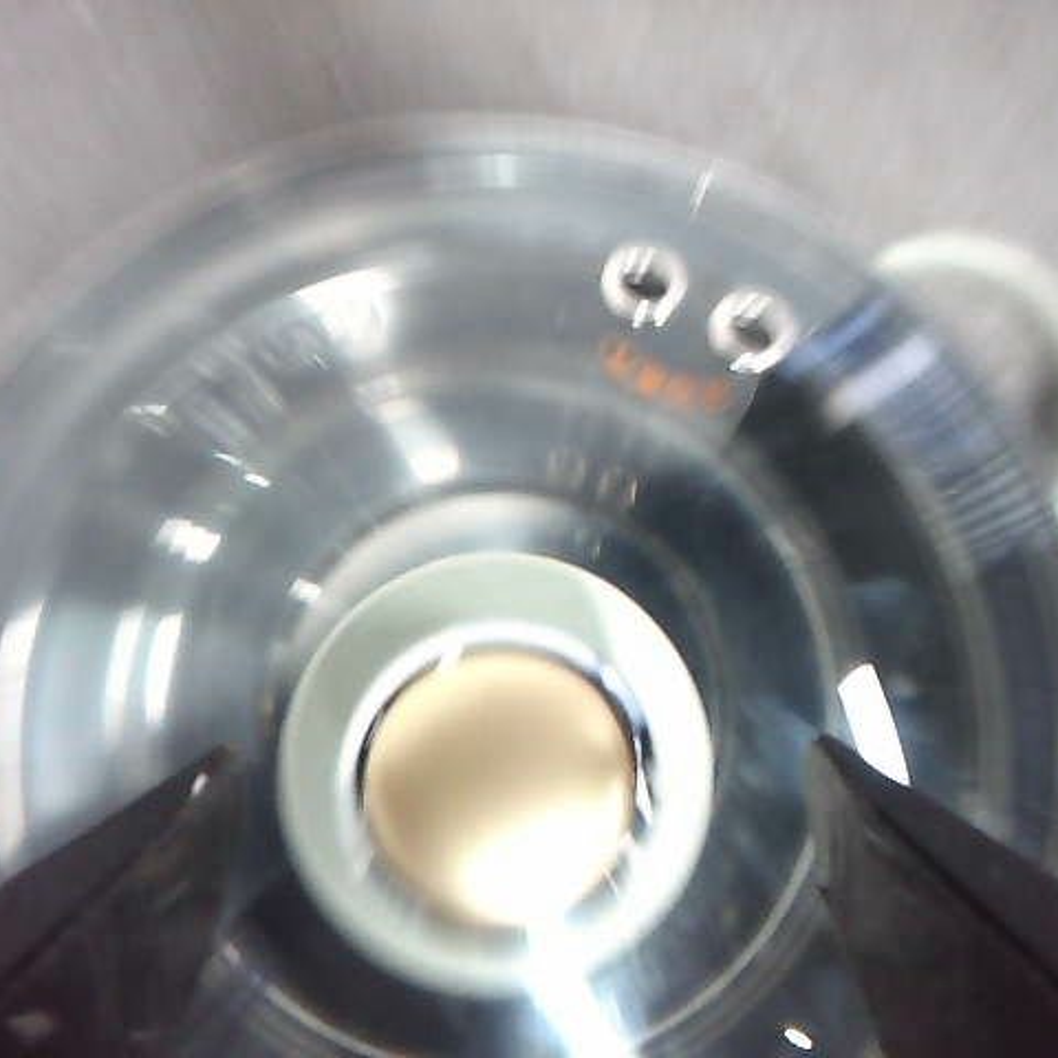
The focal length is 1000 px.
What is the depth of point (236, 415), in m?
0.24
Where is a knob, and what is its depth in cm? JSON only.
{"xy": [494, 768], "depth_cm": 14.1}
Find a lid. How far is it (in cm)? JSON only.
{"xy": [468, 598], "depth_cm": 15.2}
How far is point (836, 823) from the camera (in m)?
0.11
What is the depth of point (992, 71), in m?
0.37
